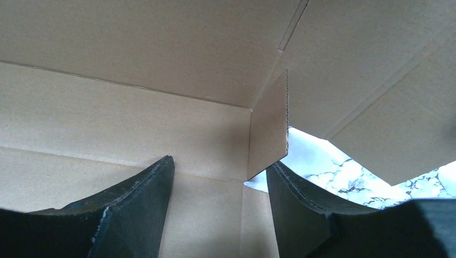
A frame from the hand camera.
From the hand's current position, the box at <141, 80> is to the left.
